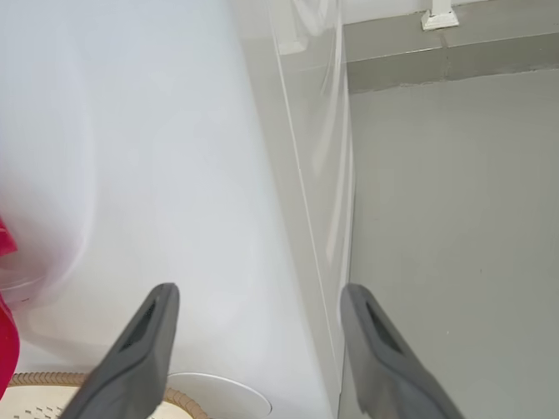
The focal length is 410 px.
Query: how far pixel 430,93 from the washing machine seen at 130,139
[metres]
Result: 0.773 m
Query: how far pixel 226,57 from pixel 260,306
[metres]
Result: 0.163 m
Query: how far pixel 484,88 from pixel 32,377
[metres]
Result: 0.866 m
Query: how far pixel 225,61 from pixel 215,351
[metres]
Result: 0.235 m
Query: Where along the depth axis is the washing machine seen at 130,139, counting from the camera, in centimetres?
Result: 18.6 cm
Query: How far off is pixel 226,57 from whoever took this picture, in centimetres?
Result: 15.5 cm
